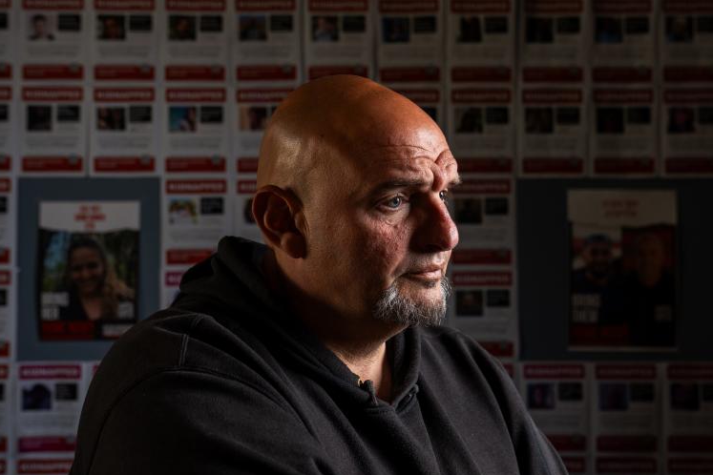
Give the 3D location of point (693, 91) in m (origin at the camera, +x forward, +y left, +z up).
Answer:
(2.17, -0.95, 0.41)

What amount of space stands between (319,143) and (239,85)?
122 cm

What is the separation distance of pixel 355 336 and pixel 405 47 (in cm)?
130

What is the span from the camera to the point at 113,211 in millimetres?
2199

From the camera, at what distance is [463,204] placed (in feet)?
7.19

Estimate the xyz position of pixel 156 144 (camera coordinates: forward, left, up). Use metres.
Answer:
(2.21, 0.56, 0.26)

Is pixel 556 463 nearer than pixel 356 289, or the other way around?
pixel 356 289

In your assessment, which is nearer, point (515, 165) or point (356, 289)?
point (356, 289)

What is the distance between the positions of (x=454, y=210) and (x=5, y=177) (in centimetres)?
125

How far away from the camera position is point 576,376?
2.18 metres

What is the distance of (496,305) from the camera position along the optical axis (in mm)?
2193

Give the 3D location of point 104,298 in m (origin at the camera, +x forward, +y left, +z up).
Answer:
(2.19, 0.70, -0.17)

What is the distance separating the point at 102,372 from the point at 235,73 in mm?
1388

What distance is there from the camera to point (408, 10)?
2188 millimetres

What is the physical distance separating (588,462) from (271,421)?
1.57 meters

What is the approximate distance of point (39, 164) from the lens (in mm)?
2194

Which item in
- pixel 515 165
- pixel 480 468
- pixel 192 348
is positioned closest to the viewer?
pixel 192 348

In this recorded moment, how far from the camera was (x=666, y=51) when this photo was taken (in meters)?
2.17

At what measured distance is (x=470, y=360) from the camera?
4.22 feet

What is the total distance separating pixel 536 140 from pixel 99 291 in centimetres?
129

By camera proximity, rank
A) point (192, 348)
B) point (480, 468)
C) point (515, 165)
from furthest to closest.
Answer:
1. point (515, 165)
2. point (480, 468)
3. point (192, 348)

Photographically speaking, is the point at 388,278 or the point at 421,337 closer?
the point at 388,278

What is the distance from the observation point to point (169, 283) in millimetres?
2201
